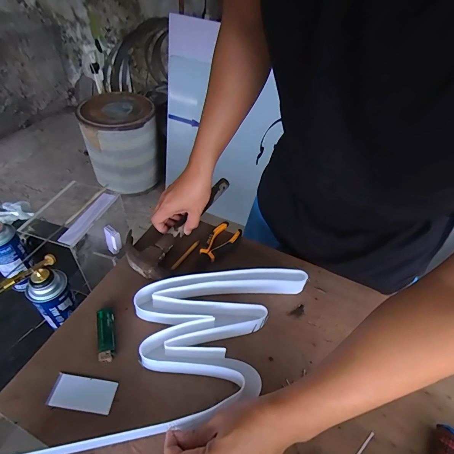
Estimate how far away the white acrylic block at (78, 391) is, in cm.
39.7
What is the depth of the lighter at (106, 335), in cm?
45.0
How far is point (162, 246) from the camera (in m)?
0.589
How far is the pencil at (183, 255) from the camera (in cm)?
56.0
